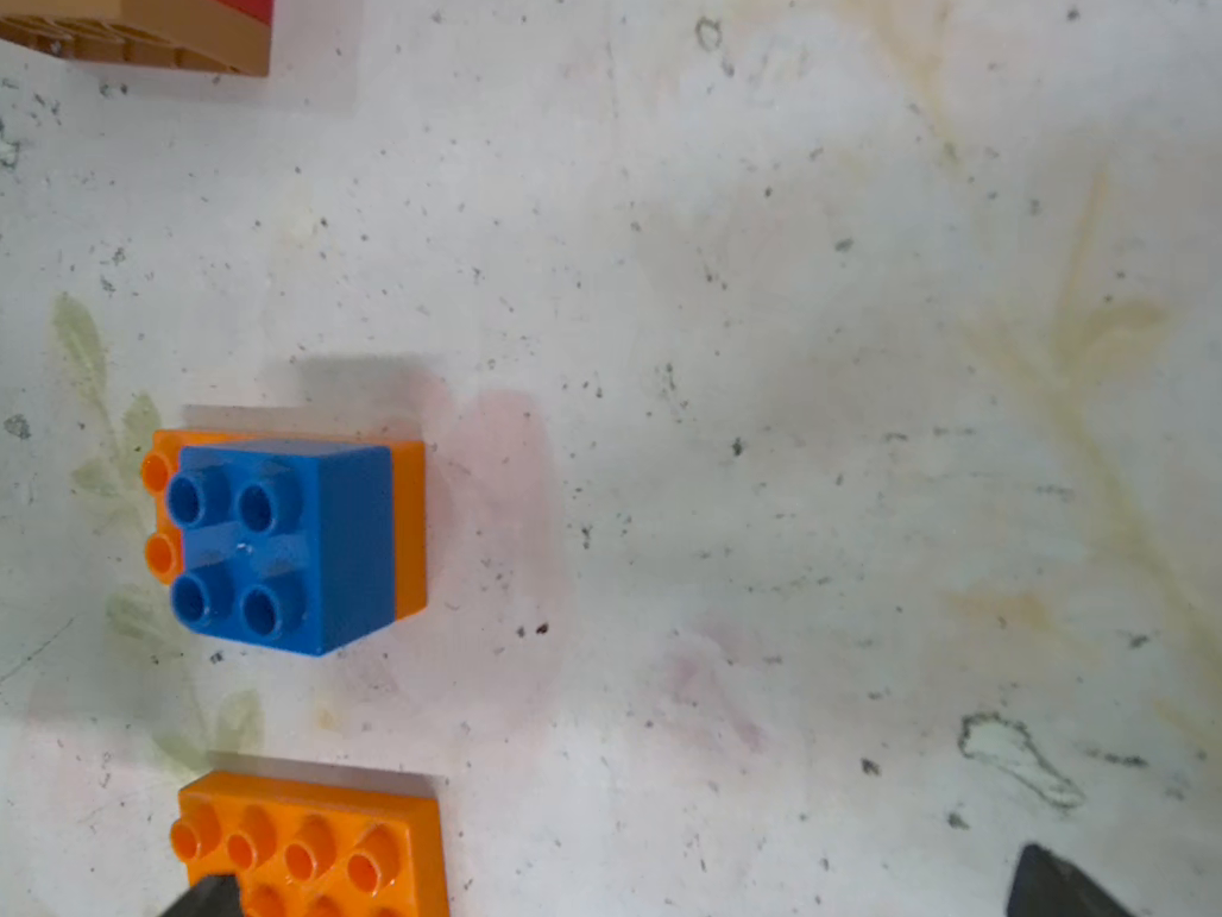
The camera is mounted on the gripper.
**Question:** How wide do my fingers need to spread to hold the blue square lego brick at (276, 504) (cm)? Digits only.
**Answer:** 3.7

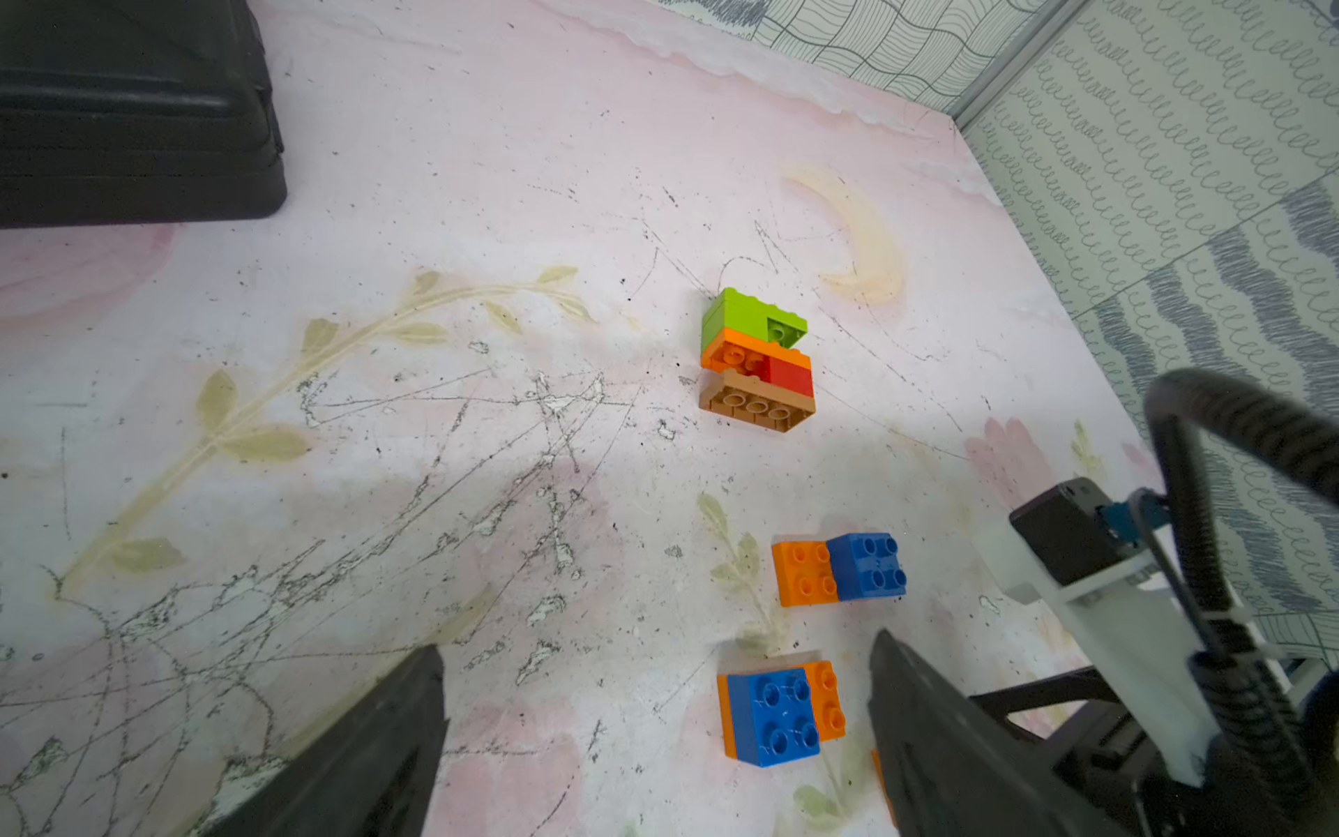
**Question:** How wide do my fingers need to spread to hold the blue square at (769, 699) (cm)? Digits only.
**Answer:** 3.5

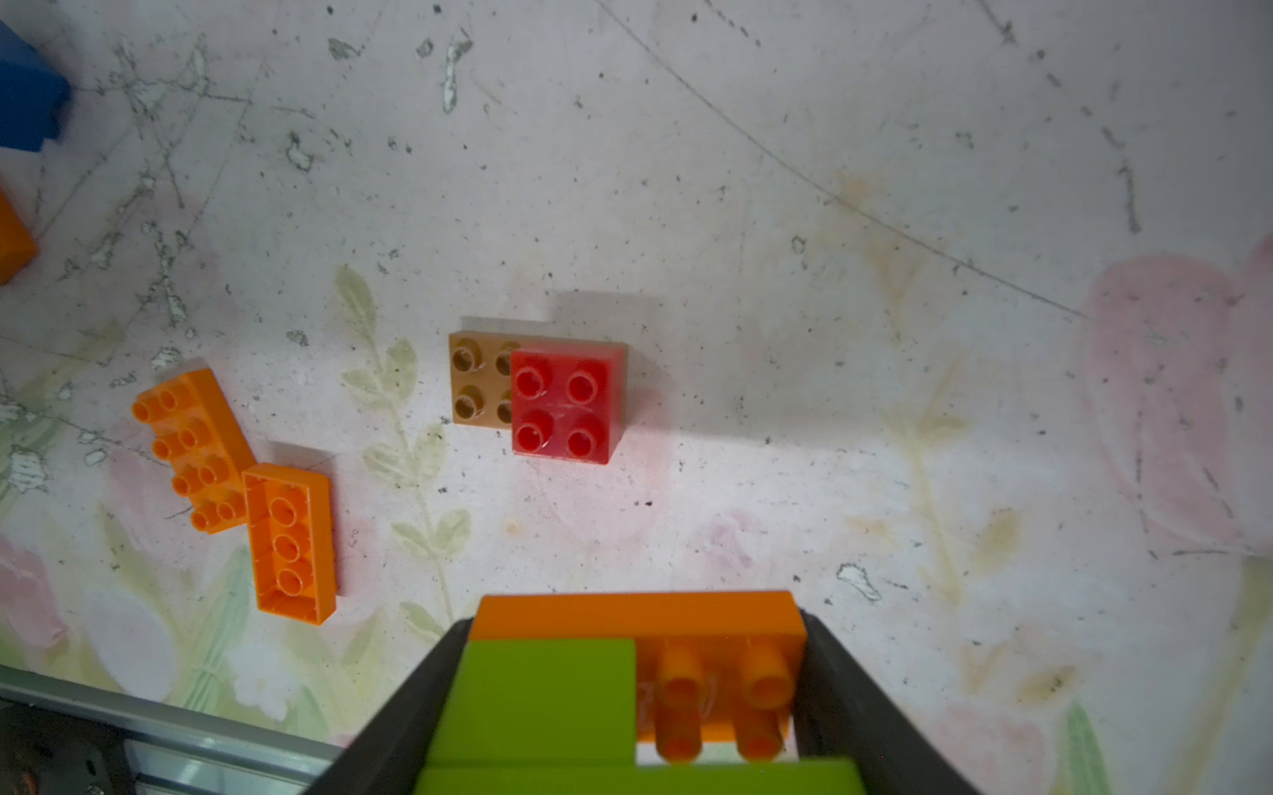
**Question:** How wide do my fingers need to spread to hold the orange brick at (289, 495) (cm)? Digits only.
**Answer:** 3.6

